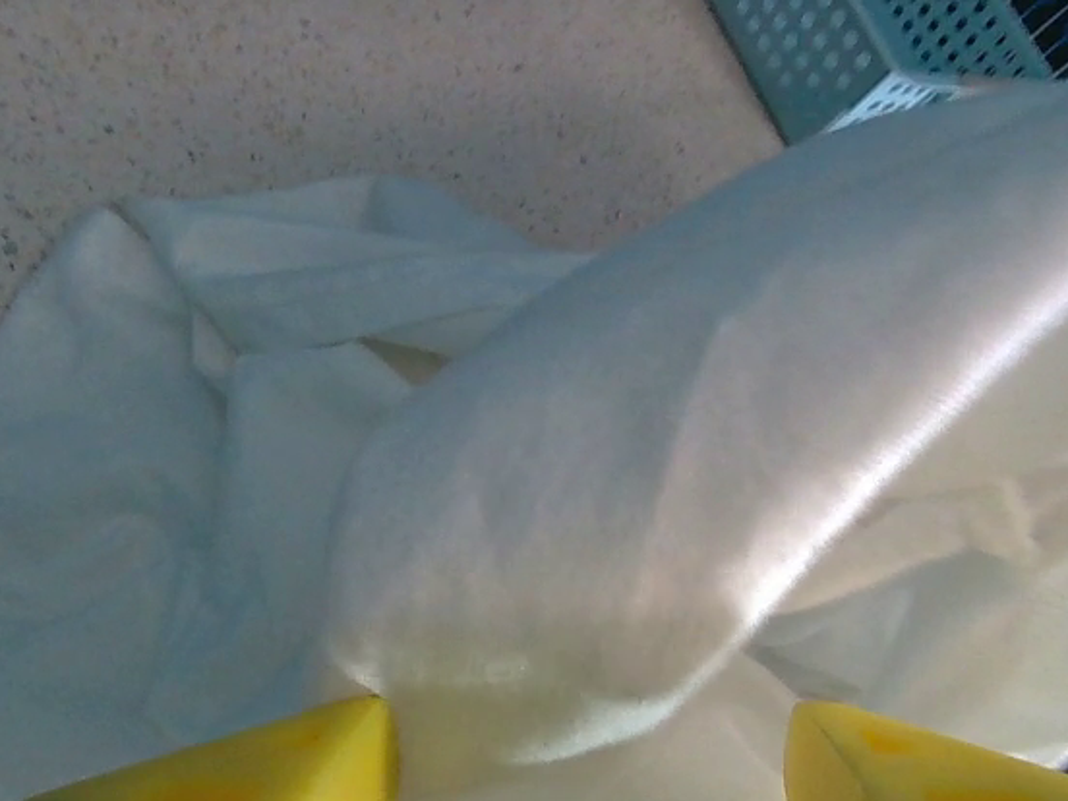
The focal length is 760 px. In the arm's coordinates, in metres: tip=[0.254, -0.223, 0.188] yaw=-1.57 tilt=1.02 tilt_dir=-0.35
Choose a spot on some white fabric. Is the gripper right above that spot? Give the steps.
White fabric: pixel (840, 440)
Going straight down, the gripper lands at: (590, 739)
Offset right in the image ≈ 0.008 m
Offset up in the image ≈ 0.026 m
Image right, in the arm's axes = (cos(yaw), sin(yaw)) = (cos(-1.57), sin(-1.57)) = (0.001, -1.000)
Image up, in the arm's axes = (-sin(yaw), cos(yaw)) = (1.000, 0.001)
Move = offset right · image right + offset up · image up = 0.008 · (0.001, -1.000) + 0.026 · (1.000, 0.001) = (0.026, -0.008) m
Goal = tip + move = (0.254, -0.223) + (0.026, -0.008) = (0.280, -0.231) m
Distance to move = √(0.026² + (-0.008)²) = 0.027 m
Lined up (within 0.02 m)? 0.027 ≥ 0.02, so no
